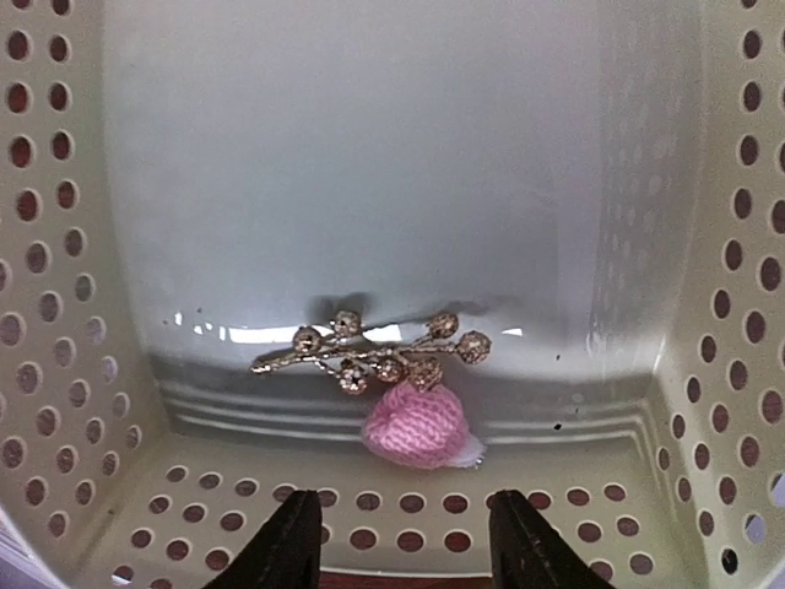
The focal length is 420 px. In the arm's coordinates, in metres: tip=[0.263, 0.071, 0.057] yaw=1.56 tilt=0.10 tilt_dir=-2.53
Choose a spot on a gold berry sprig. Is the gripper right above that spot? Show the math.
Gold berry sprig: pixel (368, 350)
Where the gripper would land: (409, 449)
Gap right in the image ≈ -0.013 m
Gap up in the image ≈ 0.026 m
Image right, in the arm's axes = (cos(yaw), sin(yaw)) = (cos(1.56), sin(1.56)) = (0.011, 1.000)
Image up, in the arm's axes = (-sin(yaw), cos(yaw)) = (-1.000, 0.011)
Move = gap right * image right + gap up * image up = -0.013 * (0.011, 1.000) + 0.026 * (-1.000, 0.011) = (-0.026, -0.013) m
Target = tip + move = (0.263, 0.071) + (-0.026, -0.013) = (0.237, 0.058) m
Distance to move = sqrt((-0.026)^2 + (-0.013)^2) = 0.029 m
Lined up (within 0.02 m)? 0.029 >= 0.02, so no
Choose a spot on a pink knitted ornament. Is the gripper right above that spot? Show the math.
Pink knitted ornament: pixel (417, 426)
Where the gripper would land: (409, 449)
Gap right in the image ≈ 0.002 m
Gap up in the image ≈ 0.008 m
Image right, in the arm's axes = (cos(yaw), sin(yaw)) = (cos(1.56), sin(1.56)) = (0.011, 1.000)
Image up, in the arm's axes = (-sin(yaw), cos(yaw)) = (-1.000, 0.011)
Move = gap right * image right + gap up * image up = 0.002 * (0.011, 1.000) + 0.008 * (-1.000, 0.011) = (-0.008, 0.002) m
Target = tip + move = (0.263, 0.071) + (-0.008, 0.002) = (0.255, 0.073) m
Distance to move = sqrt((-0.008)^2 + 0.002^2) = 0.008 m
Lined up (within 0.02 m)? 0.008 < 0.02, so yes
